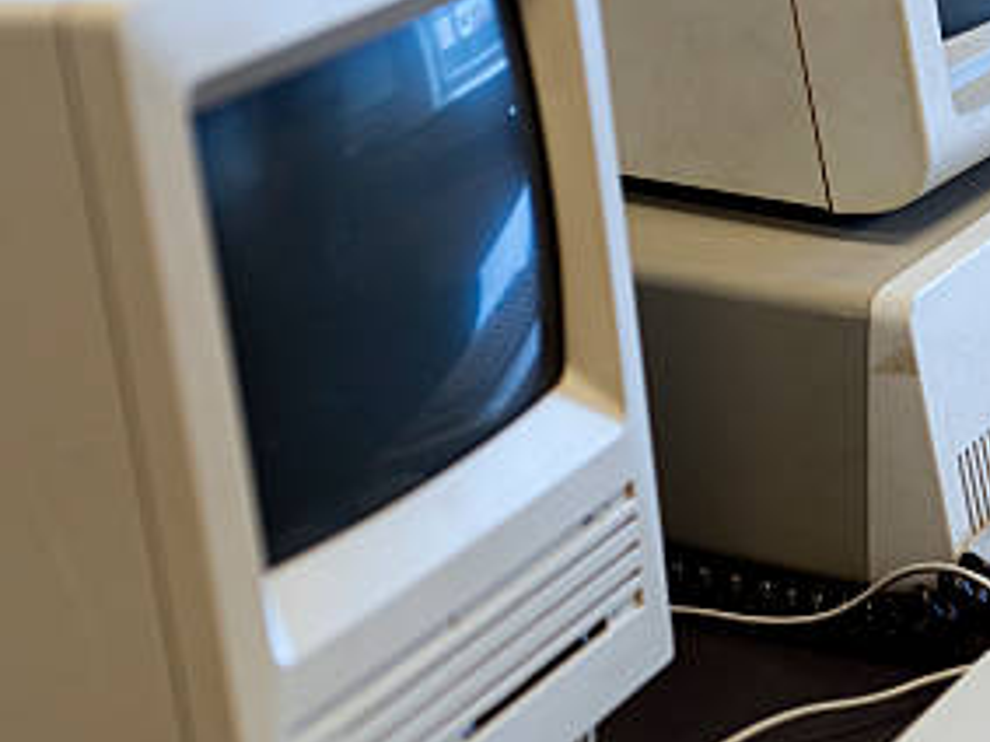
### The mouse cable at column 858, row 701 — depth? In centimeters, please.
136 cm

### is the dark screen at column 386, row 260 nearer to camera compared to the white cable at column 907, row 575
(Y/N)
Y

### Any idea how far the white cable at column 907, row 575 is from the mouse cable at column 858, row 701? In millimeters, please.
59 mm

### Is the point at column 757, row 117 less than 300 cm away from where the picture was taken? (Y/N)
Y

